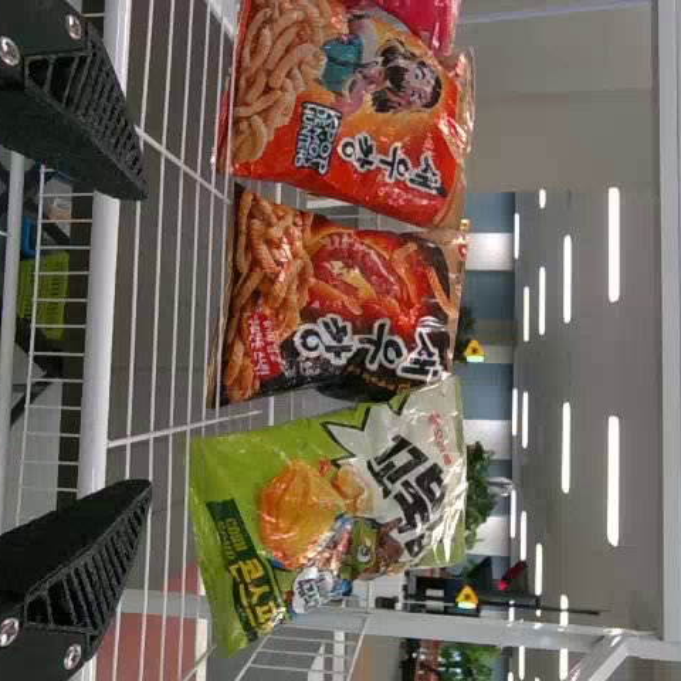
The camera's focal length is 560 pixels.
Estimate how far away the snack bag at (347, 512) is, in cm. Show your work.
Actual span ≈ 21.5 cm
Endpoints: (197, 549), (466, 484)
Span in pixels = √((466 − 197)² + (549 − 484)²) = 277 px
Distance from the camera = focal length × actual span ÷ span in pixels = 560 × 21.5 ÷ 277 = 43.5 cm
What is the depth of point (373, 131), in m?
0.447
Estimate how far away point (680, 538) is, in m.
0.454
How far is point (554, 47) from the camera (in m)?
1.475
